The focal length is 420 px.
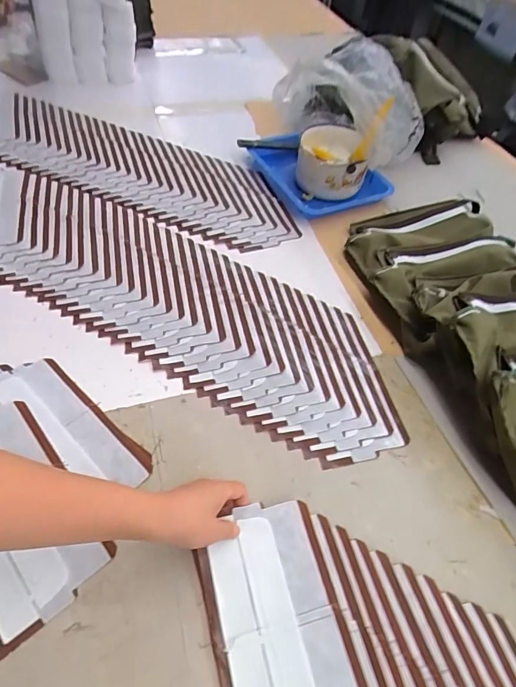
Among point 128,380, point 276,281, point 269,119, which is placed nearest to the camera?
point 128,380

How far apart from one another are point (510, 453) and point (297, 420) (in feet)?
0.81

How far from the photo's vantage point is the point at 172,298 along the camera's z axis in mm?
643

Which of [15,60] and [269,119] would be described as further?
[15,60]

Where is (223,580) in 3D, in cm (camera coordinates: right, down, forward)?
(-3.5, 24.0, 42.1)

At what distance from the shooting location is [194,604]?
0.41m

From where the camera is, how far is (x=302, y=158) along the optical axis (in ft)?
2.53

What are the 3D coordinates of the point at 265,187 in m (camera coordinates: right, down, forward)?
(0.016, -0.319, 0.849)

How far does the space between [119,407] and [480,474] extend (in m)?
0.47

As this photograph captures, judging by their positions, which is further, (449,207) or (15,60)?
(15,60)

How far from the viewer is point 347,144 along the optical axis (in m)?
0.80

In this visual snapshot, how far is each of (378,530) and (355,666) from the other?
5.15 inches

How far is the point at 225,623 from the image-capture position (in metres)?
0.40

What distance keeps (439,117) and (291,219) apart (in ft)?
1.32

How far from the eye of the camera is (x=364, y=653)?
1.271 feet

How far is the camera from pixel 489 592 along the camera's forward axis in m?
0.43

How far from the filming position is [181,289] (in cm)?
65.8

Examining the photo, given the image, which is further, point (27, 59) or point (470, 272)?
point (27, 59)

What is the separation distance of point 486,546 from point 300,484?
0.21m

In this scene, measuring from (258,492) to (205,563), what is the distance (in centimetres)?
9.4

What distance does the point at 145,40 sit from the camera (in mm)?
1166

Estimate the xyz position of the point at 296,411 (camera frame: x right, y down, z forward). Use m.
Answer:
(0.051, 0.089, 0.544)

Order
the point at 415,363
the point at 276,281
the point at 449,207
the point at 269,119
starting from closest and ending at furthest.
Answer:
1. the point at 415,363
2. the point at 276,281
3. the point at 449,207
4. the point at 269,119
